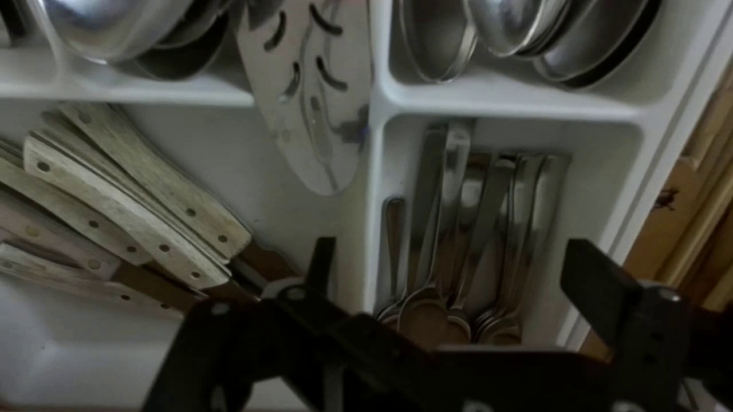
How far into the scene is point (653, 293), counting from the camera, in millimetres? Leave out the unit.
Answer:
117
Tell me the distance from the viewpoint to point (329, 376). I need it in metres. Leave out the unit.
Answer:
0.096
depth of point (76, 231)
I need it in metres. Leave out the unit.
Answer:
0.242
